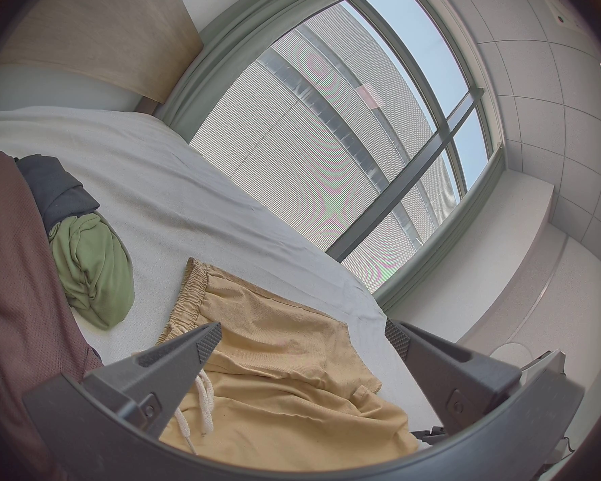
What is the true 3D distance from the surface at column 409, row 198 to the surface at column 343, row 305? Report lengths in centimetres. 125.2 centimeters
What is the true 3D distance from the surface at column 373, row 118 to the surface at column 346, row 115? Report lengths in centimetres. 23.5 centimeters
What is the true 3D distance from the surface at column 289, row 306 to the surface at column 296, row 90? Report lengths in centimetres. 120.2 centimeters
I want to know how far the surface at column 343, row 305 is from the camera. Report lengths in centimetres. 68.7 centimeters
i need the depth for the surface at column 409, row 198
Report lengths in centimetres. 139.6 centimeters
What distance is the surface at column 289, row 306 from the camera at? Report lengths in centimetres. 39.7 centimeters
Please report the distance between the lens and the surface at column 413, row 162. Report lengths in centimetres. 130.7 centimeters
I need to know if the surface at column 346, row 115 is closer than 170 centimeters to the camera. Yes
